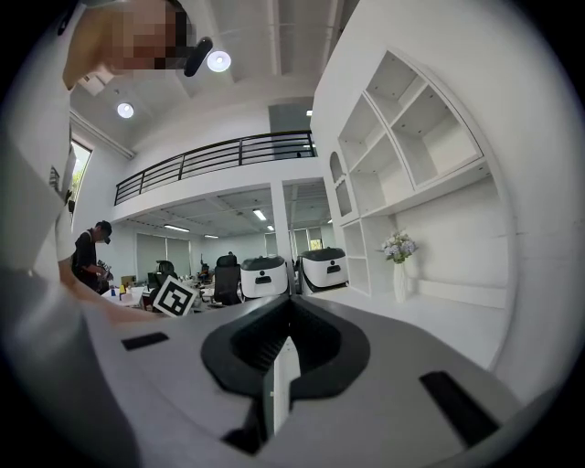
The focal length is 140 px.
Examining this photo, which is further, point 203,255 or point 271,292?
point 203,255

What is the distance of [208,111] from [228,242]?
4.47 m

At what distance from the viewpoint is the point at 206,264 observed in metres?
4.85

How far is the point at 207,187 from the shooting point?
2.33m

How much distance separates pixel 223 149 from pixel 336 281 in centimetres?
329.3

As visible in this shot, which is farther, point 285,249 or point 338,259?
point 285,249

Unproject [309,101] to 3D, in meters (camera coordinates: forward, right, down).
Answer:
(2.955, 0.469, -3.486)

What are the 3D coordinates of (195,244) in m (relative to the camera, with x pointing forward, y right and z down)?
(4.939, -3.972, 0.628)

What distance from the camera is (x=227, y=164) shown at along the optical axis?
2584 millimetres

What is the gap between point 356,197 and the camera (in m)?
0.83

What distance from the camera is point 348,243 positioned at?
1050mm

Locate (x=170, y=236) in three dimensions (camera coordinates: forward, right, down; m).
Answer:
(4.632, -5.070, 0.297)

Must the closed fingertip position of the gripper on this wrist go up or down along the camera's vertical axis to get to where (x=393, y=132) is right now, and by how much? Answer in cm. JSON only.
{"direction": "up", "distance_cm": 47.3}

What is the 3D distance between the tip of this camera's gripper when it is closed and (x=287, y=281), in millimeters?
1518

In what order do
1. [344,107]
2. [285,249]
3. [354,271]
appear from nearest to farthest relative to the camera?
1. [354,271]
2. [344,107]
3. [285,249]

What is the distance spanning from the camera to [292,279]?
83.55 inches

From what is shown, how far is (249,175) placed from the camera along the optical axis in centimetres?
235.6

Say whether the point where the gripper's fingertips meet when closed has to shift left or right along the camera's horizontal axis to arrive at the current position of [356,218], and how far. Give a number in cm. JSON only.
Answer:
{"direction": "right", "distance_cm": 42.3}

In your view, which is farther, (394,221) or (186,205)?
(186,205)

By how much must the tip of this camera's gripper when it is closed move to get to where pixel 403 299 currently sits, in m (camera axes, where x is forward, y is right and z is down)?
(0.452, 0.590, 0.315)

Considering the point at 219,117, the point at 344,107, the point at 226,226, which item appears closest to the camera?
the point at 344,107

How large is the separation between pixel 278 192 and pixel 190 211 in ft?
9.86

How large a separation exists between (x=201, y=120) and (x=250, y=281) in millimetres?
4330

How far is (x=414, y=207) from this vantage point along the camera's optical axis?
0.68 metres

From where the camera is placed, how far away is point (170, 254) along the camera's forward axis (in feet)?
15.78

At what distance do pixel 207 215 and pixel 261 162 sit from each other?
2719 mm

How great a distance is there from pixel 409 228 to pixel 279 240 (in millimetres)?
1796
